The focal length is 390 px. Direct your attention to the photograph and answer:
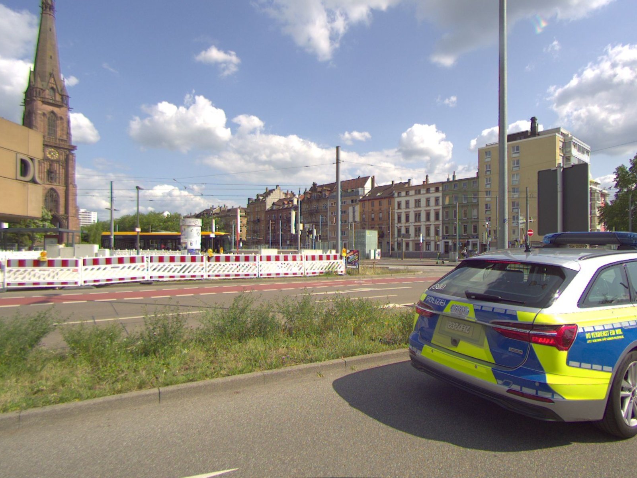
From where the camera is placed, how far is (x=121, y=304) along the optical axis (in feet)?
32.5

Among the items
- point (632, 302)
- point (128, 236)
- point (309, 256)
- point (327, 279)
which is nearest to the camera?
point (632, 302)

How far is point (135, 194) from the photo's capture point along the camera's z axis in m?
23.3

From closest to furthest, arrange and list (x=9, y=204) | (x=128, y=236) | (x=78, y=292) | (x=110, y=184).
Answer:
(x=78, y=292) → (x=9, y=204) → (x=110, y=184) → (x=128, y=236)

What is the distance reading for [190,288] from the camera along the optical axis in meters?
13.4

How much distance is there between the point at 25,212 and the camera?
22.5m

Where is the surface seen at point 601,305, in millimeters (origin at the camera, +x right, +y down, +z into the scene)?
(2227, 504, 2947)

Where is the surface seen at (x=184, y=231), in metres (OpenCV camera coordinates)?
(-7.08, -0.37, 21.42)

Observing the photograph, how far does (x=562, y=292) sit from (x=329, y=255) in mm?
15870

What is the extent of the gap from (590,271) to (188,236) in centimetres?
2051

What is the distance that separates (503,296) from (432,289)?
723 mm

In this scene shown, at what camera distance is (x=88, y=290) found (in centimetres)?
1253

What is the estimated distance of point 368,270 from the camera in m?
20.4

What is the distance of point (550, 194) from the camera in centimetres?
927

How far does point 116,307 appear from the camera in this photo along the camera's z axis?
951 cm

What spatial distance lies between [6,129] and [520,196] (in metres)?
78.6

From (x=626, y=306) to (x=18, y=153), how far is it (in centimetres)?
2691

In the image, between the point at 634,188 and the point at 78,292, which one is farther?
the point at 634,188

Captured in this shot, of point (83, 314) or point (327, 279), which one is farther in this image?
point (327, 279)

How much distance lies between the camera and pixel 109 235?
36.0 m

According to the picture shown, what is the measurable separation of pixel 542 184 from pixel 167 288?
11491mm

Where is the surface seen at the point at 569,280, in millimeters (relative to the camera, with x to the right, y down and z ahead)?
(1917, 302, 2869)
